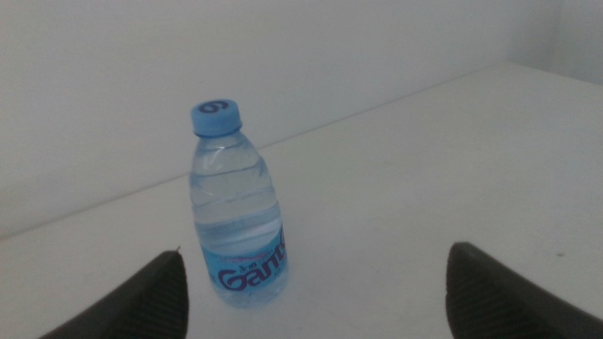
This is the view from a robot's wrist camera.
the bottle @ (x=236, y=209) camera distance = 29.5 centimetres
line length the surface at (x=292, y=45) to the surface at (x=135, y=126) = 20.8 centimetres
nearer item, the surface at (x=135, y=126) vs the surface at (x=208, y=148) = the surface at (x=208, y=148)
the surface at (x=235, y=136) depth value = 28.4 centimetres
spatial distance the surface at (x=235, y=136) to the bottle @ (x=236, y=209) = 5.1 centimetres
